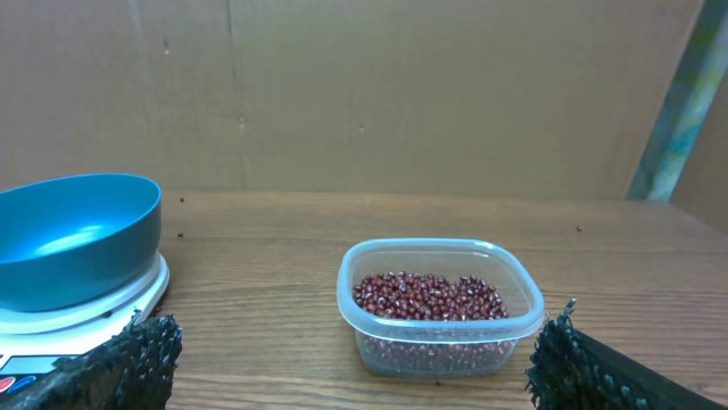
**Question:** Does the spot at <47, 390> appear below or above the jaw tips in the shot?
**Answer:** In the shot, the spot at <47, 390> is below the jaw tips.

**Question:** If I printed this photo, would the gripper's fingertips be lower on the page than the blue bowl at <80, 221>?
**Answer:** Yes.

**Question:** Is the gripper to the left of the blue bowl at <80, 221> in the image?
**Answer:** No.

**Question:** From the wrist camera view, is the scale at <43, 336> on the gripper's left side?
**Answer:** Yes.

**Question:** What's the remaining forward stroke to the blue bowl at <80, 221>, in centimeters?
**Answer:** The blue bowl at <80, 221>: 27.8 cm.

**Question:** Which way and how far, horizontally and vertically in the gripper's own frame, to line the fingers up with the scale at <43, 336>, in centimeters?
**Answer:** Aligning the claw with the scale at <43, 336> in gripper coordinates takes 25.7 cm to the left and 14.9 cm down.

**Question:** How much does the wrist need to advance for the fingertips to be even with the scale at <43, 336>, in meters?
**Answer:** Something like 0.151 m.

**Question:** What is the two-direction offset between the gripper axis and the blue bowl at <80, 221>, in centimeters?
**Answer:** Go 30.6 cm to the left and 11.1 cm down.

